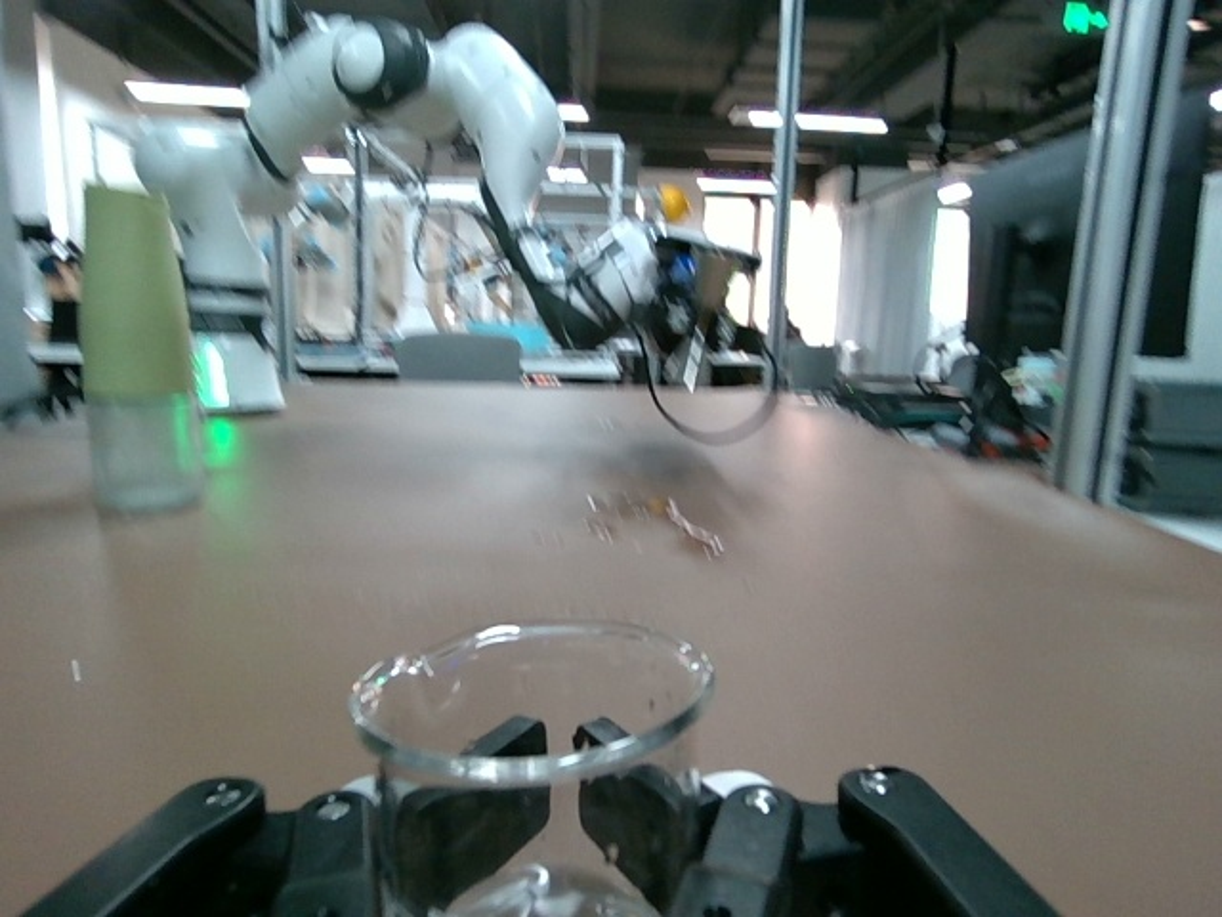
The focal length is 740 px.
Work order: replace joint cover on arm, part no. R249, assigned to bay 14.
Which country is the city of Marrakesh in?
Marrakesh is in Morocco.
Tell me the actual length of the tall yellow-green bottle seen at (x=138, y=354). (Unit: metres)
0.228
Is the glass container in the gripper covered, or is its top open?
Its top is open.
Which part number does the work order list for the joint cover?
R249
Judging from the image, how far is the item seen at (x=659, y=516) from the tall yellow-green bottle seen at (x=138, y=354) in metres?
0.399
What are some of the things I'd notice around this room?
There is a white robot arm, a brown table, a glass beaker in a black gripper, a yellow-green item with a clear lower part, metal posts, ceiling lights and a green exit sign.
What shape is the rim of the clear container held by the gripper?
Round, with a small spout
